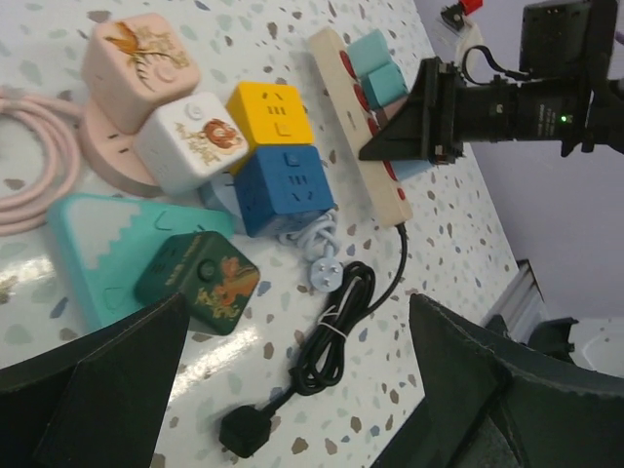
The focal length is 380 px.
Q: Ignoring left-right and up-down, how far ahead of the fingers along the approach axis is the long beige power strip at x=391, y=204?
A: 23.2 cm
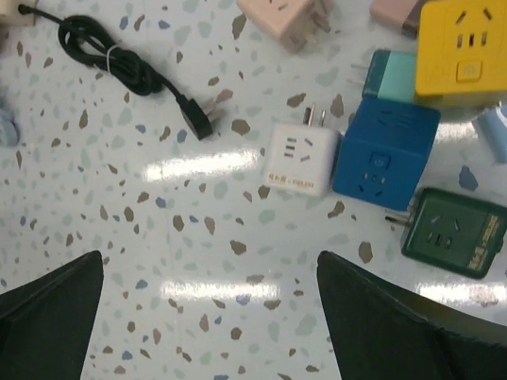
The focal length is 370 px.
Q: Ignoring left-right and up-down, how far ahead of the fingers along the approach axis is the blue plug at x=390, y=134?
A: 13.4 cm
